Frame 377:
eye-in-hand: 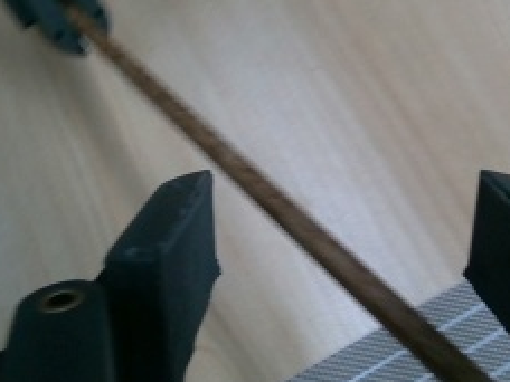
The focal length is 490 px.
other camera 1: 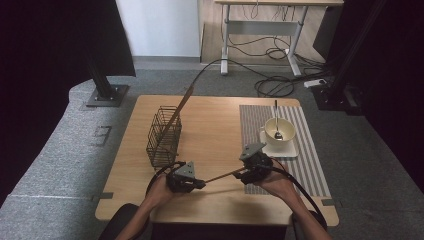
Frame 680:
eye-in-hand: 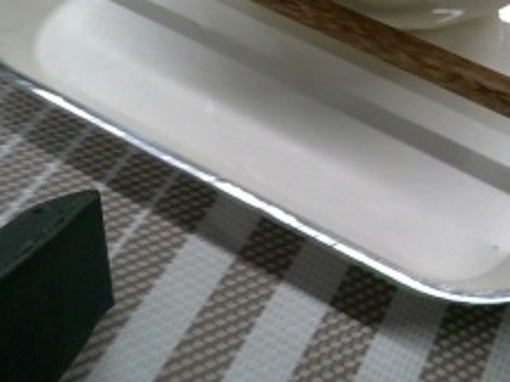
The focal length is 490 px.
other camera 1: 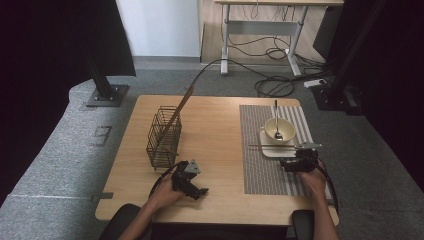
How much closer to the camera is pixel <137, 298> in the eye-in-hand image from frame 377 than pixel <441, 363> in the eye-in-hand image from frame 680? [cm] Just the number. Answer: 2.6
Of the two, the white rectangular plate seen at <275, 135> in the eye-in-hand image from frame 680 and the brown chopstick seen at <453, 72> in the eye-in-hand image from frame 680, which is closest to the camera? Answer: brown chopstick
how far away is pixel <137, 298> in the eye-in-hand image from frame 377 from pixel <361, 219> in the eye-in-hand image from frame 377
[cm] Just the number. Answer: 15.4
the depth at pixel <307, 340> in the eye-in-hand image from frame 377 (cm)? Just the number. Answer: 19.4
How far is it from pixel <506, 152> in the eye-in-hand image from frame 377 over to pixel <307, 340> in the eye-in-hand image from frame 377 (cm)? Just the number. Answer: 13.1
